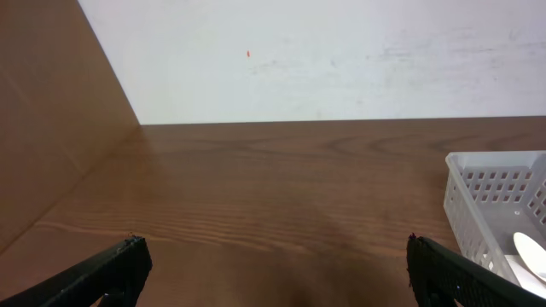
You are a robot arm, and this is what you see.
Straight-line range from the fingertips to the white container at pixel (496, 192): 0.424 meters.
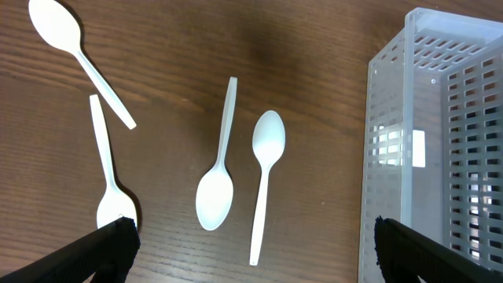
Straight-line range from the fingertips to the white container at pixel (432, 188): 0.306 meters.
